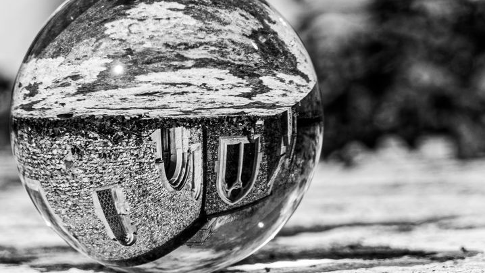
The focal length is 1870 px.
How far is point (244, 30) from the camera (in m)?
0.488
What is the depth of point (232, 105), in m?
0.477
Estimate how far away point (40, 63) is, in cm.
49.1
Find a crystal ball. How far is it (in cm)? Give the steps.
Pixel: (167, 121)
Opposite edges: (48, 223), (284, 20)
Size in pixels = √((284 − 48)² + (223 − 20)²) = 311 px
Physical size ≈ 8.0 cm
Distance from the camera = focal length × physical size ÷ size in pixels = 1870 × 8.0 ÷ 311 = 48.1 cm
